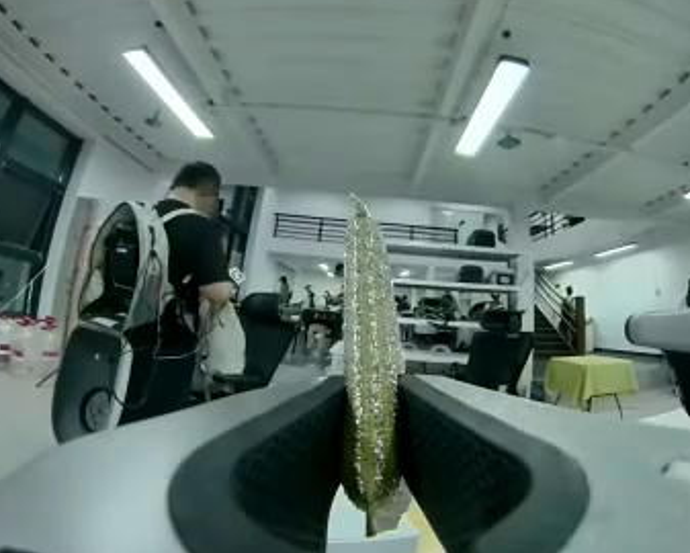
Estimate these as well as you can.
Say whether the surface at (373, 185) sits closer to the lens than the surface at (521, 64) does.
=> no
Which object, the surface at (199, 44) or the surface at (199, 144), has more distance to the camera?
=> the surface at (199, 144)
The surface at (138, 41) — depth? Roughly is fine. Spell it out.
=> one hundred eighty-two centimetres
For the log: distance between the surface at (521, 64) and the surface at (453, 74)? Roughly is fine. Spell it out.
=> fifty-one centimetres
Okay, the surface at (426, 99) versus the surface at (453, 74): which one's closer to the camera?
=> the surface at (453, 74)
